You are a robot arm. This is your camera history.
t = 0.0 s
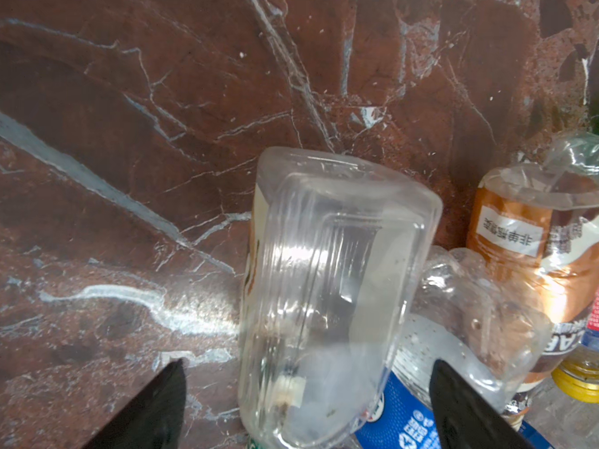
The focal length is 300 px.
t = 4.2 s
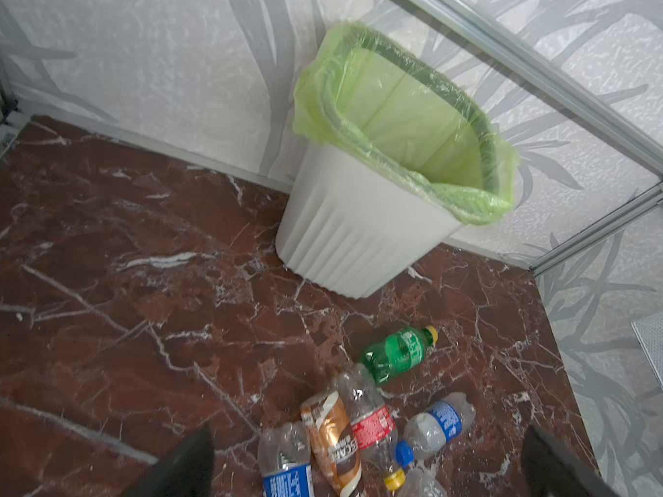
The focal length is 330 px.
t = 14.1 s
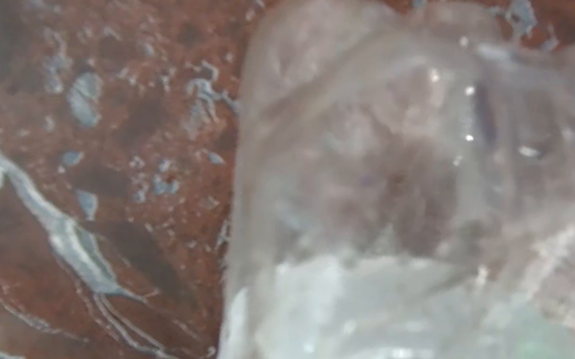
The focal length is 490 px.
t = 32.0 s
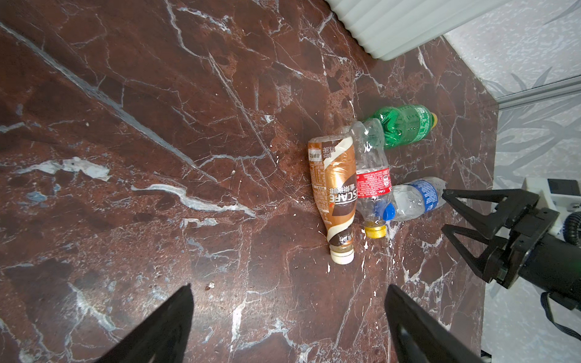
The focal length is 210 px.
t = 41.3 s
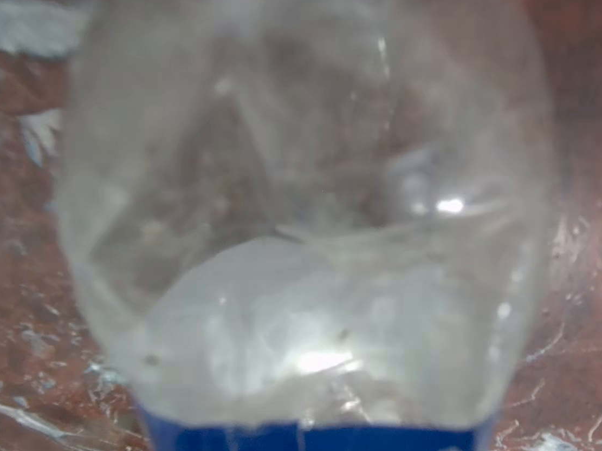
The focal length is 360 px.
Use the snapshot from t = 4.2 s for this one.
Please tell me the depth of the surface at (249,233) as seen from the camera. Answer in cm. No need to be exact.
59 centimeters
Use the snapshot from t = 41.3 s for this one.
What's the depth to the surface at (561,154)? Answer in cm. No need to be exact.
8 centimeters
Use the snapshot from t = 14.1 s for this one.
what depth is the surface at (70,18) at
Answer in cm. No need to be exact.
9 centimeters
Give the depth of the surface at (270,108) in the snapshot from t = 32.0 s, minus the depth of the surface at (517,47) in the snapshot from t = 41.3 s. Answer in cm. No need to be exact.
20 centimeters
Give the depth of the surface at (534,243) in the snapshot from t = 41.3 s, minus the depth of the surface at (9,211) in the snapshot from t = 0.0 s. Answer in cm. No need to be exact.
-3 centimeters
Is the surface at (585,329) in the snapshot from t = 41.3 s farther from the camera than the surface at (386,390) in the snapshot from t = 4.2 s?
No
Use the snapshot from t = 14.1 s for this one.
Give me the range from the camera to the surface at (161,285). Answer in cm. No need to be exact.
11 centimeters
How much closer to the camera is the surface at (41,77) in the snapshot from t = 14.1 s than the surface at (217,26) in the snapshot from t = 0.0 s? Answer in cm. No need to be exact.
2 centimeters
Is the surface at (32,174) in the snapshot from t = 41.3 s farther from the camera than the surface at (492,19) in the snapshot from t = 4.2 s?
No
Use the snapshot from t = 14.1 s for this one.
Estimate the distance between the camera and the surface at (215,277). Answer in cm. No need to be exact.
10 centimeters
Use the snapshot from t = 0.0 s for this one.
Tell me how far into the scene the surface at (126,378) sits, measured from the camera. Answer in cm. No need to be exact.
15 centimeters
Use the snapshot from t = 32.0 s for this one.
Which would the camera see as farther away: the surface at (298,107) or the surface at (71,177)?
The surface at (298,107)
